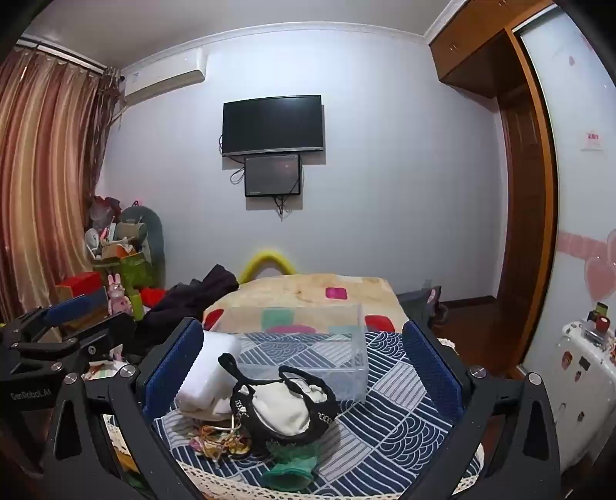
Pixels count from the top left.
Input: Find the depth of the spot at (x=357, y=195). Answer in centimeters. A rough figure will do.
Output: Looks like 166 cm.
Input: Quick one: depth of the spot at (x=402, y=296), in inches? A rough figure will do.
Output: Its depth is about 69 in.
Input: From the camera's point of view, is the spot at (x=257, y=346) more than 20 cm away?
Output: Yes
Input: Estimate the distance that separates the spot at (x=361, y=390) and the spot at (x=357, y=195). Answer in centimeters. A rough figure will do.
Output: Around 155 cm, point to point.
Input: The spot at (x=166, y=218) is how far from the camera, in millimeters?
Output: That's 1718 mm.
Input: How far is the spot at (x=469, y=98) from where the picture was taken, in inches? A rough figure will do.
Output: 55 in, roughly.
